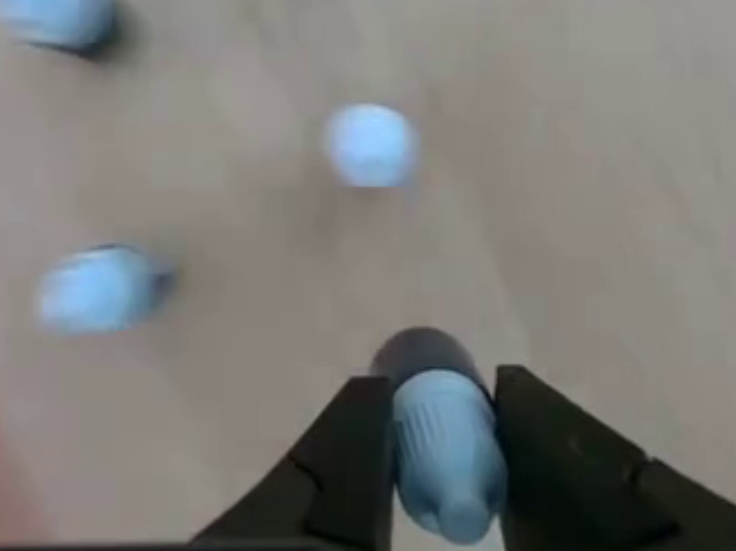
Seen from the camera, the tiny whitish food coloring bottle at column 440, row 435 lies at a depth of 3.7 inches.
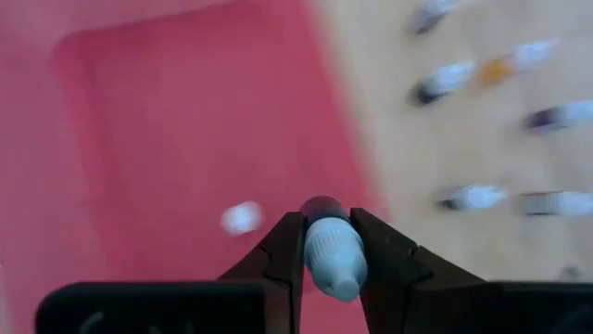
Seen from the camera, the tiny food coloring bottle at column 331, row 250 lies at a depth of 3.1 inches.
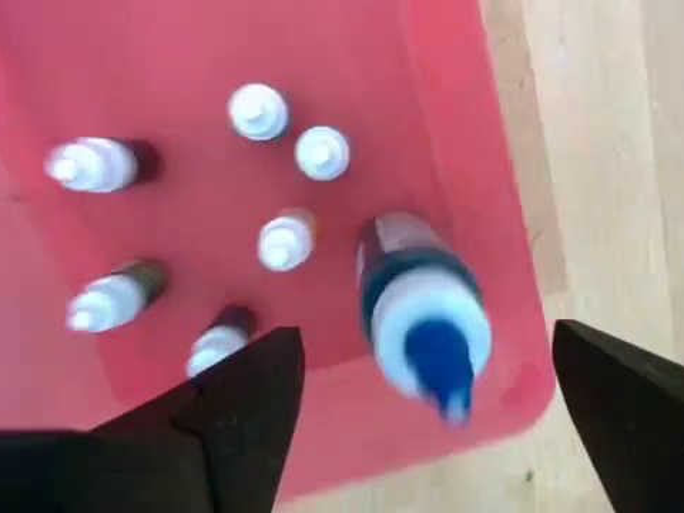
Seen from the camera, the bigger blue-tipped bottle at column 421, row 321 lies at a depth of 4.2 inches.
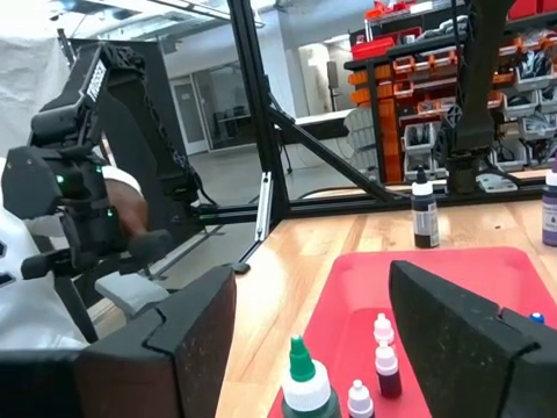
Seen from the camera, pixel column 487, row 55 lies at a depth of 21.0 inches.
